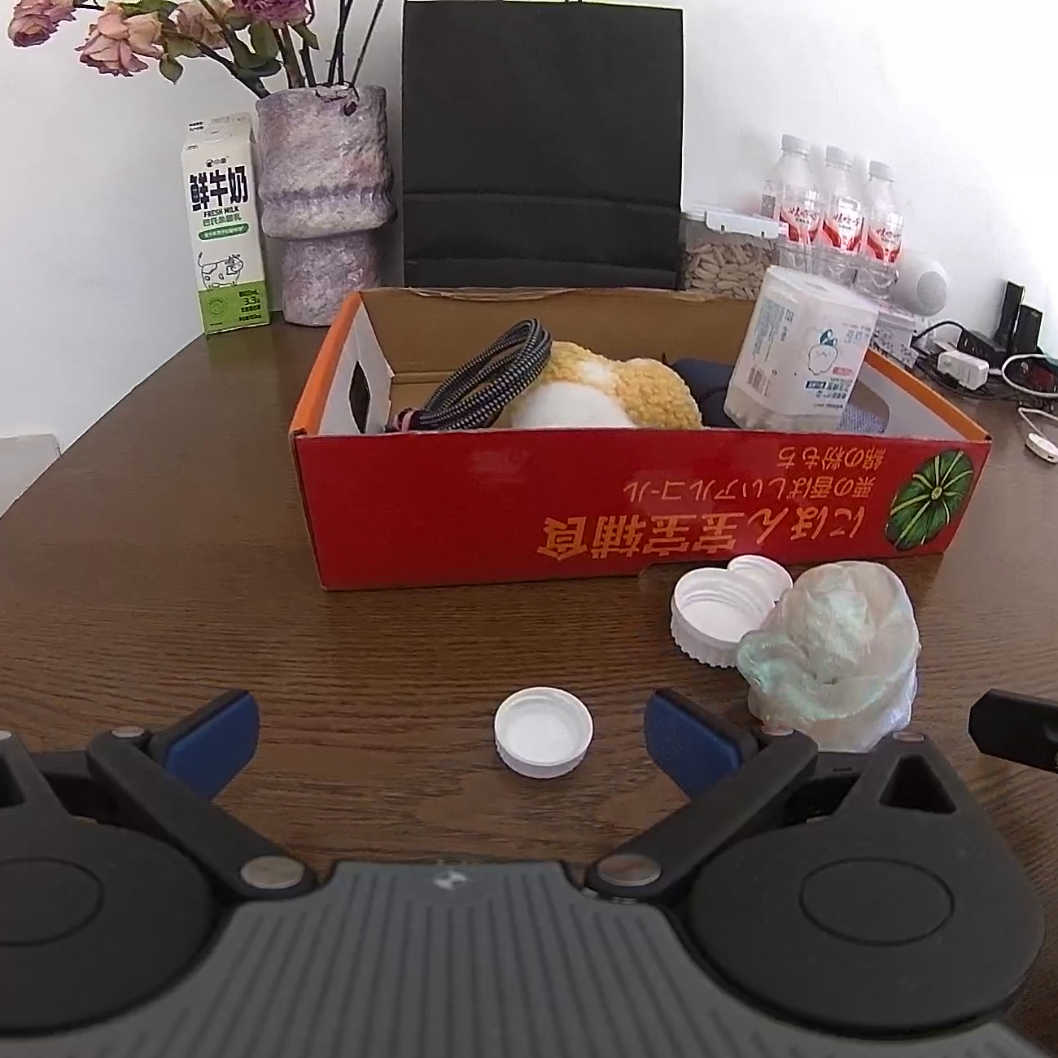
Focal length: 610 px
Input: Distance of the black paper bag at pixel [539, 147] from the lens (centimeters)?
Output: 45.2cm.
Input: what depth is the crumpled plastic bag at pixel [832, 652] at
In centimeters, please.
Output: 14.6cm.
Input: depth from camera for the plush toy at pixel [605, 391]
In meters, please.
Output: 0.275m.
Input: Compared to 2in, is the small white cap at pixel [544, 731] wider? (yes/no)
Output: No.
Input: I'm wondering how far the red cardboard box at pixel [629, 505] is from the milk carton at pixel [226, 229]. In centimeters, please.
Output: 51.2cm.
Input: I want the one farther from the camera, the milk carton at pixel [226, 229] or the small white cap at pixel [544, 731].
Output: The milk carton.
